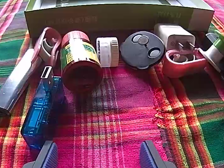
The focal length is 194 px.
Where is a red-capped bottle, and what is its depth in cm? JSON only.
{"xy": [81, 61], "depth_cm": 13.9}
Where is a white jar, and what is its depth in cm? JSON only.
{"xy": [107, 52], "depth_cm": 16.4}
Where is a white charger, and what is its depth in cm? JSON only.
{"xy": [175, 38], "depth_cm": 17.5}
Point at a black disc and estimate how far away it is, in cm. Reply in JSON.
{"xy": [142, 50], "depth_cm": 17.5}
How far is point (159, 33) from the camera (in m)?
0.193
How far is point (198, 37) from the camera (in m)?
0.223
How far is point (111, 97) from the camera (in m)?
0.157
